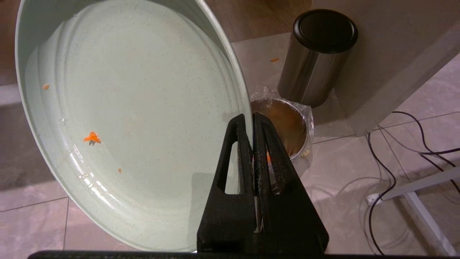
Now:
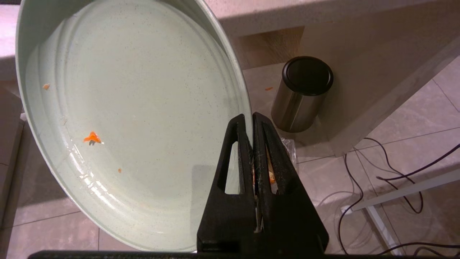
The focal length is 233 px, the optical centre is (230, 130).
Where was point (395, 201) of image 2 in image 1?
[433, 188]
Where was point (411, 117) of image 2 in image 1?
[446, 91]
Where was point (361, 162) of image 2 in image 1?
[388, 142]
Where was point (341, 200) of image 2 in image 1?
[366, 187]
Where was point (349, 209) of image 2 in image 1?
[380, 198]
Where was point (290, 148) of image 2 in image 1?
[307, 116]
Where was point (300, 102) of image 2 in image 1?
[316, 63]
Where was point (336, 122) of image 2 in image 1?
[359, 91]
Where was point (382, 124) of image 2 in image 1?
[411, 98]
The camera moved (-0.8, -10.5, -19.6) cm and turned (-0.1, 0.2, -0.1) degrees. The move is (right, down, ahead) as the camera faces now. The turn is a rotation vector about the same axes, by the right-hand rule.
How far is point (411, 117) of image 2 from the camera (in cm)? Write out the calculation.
Same point in image 1: (446, 91)
Lens distortion: small
With the camera's turn undone = (446, 91) rotated by (0.1, -0.2, 0.1) degrees = (445, 91)
Parallax in x = 445 - 411 = 34 px
Pixels from centre = 445 - 230 = 215 px
Depth = (focal length × move right - pixels from centre × move ahead) / parallax = (233 × (-0.8) - 215 × (-19.6)) / 34 = (-186.4 - (-4214)) / 34 = 4027.6 / 34 = 118.5 cm
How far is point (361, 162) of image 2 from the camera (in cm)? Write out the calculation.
Same point in image 1: (388, 142)
Lens distortion: small
With the camera's turn undone = (388, 142) rotated by (0.1, -0.2, 0.1) degrees = (387, 142)
Parallax in x = 387 - 361 = 26 px
Pixels from centre = 387 - 230 = 157 px
Depth = (focal length × move right - pixels from centre × move ahead) / parallax = (233 × (-0.8) - 157 × (-19.6)) / 26 = (-186.4 - (-3077.2)) / 26 = 2890.8 / 26 = 111.2 cm
